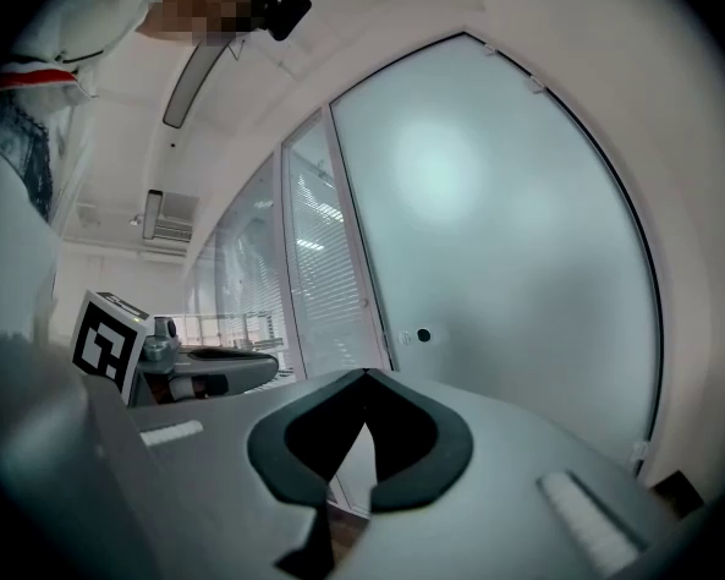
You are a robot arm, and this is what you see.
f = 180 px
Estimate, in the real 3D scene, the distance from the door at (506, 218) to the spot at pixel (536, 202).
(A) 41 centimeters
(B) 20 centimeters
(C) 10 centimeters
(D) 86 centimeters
C
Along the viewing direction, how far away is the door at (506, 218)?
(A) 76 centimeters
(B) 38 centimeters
B
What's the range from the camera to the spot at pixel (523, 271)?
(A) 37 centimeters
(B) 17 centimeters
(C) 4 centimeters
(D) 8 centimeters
A
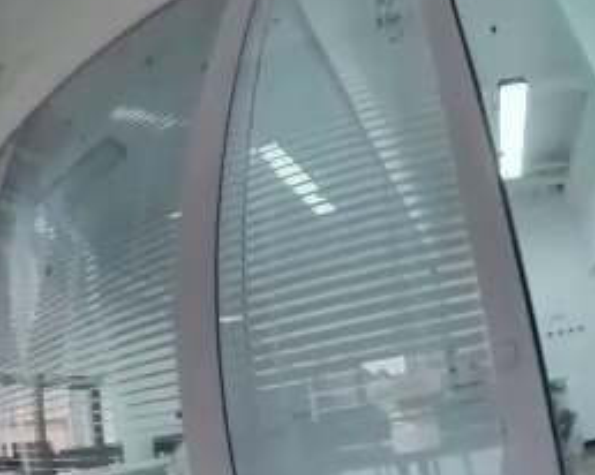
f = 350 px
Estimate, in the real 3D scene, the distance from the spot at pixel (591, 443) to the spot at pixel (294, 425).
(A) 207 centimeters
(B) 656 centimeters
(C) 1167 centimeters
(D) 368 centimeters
D
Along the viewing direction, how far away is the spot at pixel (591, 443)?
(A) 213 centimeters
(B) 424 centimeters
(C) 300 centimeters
A
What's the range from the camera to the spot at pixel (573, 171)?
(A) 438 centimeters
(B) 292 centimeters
B
